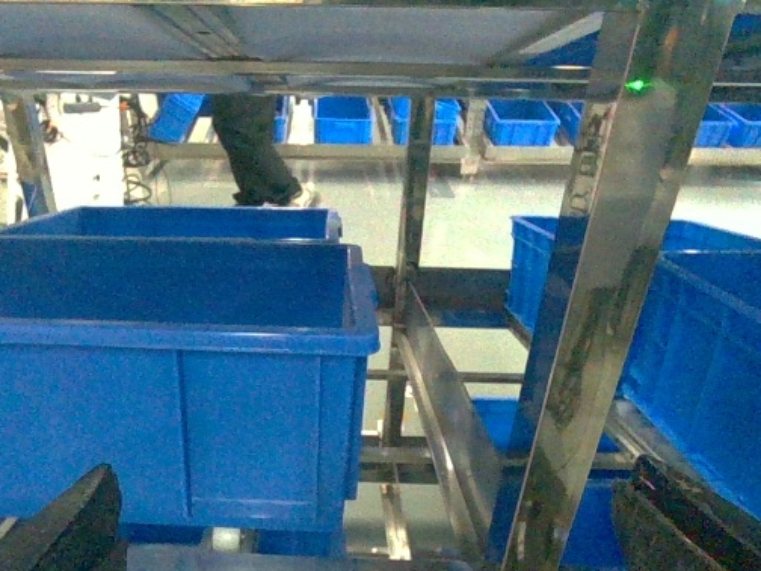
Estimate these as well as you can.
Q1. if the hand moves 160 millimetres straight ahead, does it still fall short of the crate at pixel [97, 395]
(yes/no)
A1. Yes.

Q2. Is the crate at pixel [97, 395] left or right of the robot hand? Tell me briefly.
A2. Pretty sure it's left.

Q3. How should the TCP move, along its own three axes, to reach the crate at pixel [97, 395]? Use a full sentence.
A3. It's 168 millimetres left, 189 millimetres down and 279 millimetres forward in the gripper's frame.

